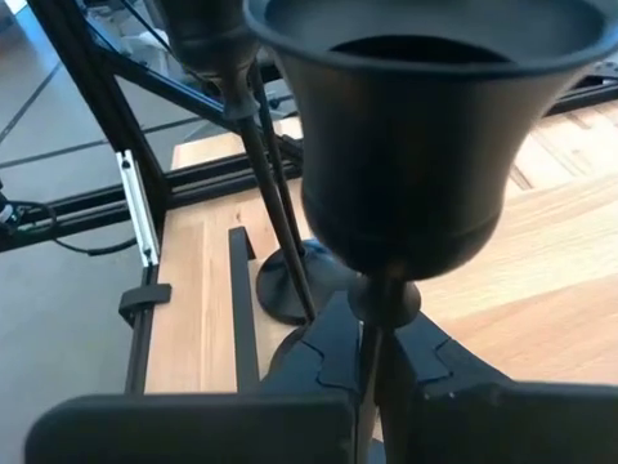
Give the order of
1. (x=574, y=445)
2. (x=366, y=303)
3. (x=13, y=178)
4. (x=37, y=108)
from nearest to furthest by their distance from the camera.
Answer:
(x=574, y=445) < (x=366, y=303) < (x=13, y=178) < (x=37, y=108)

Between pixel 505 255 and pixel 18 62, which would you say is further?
pixel 18 62

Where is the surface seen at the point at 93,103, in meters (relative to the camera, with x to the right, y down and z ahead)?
(-0.256, -0.152, 0.501)

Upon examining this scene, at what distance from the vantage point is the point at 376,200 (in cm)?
6.4

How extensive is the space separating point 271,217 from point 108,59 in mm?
441

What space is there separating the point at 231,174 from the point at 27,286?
171.9 cm

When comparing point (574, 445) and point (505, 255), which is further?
point (505, 255)

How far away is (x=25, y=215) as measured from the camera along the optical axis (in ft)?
2.10

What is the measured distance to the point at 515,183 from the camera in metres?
0.53

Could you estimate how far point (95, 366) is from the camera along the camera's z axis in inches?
59.30

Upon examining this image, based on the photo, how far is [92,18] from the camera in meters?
0.47

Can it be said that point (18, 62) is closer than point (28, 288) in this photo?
No

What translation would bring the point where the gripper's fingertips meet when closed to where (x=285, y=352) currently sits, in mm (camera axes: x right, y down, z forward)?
(-27, 50, 130)

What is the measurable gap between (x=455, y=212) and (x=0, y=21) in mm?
6011

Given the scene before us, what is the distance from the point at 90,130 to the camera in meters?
2.82

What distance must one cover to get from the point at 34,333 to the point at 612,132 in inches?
77.16

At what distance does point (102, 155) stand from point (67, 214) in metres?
2.17

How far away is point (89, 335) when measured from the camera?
63.58 inches

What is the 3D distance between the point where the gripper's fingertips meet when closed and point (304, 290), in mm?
67

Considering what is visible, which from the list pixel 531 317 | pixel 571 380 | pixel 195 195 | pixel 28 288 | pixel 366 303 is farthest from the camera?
pixel 28 288

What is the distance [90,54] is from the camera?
468 mm

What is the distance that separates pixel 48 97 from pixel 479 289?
13.167 feet

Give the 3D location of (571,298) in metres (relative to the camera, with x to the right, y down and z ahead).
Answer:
(0.154, 0.039, 0.239)

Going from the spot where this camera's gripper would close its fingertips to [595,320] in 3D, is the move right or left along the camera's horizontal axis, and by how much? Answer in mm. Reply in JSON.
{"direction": "right", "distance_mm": 147}

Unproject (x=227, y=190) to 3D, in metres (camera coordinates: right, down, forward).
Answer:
(-0.121, -0.062, 0.626)

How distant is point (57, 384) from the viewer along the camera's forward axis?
148.1cm

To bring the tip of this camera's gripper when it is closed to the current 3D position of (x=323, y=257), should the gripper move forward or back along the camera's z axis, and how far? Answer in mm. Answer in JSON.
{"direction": "forward", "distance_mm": 167}
